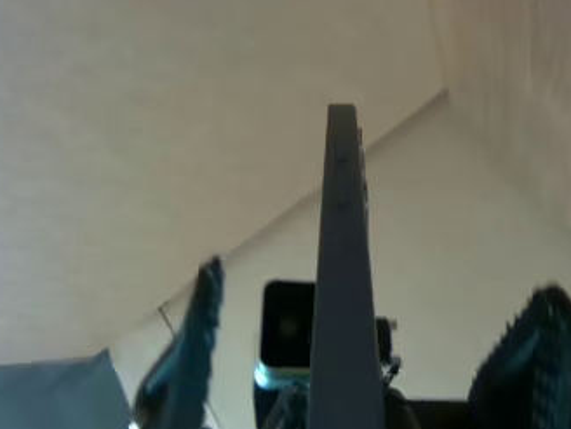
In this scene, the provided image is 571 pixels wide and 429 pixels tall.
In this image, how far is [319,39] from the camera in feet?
2.02

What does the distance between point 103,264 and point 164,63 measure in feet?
1.16

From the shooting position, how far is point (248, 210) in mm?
890

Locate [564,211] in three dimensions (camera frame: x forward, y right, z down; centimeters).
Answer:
(77.7, 40.7, -0.4)

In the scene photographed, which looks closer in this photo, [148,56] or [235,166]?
[148,56]

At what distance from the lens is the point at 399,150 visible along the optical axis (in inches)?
38.40

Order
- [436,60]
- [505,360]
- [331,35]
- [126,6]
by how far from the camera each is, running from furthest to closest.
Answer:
[436,60]
[331,35]
[126,6]
[505,360]

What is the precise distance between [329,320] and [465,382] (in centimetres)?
87.9

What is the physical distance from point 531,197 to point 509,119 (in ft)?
0.74

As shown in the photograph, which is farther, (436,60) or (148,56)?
(436,60)

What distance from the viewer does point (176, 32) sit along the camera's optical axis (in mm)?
501

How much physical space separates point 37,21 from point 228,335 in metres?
0.69

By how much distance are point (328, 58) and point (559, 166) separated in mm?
314

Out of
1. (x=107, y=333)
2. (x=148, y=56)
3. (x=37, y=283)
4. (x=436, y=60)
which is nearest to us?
(x=148, y=56)

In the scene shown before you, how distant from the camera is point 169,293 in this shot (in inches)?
39.73

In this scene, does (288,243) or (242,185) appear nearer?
(242,185)

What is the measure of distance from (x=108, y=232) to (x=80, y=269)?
0.08 m

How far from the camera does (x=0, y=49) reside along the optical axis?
429 mm

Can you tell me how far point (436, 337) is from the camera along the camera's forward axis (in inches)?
35.69

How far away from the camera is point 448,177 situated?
3.079 ft

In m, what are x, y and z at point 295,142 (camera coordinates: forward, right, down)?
(0.786, 0.016, -0.100)

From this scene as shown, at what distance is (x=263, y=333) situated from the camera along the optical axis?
0.777ft

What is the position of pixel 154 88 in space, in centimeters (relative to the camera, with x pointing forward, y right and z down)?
(54.5, -12.0, -11.8)
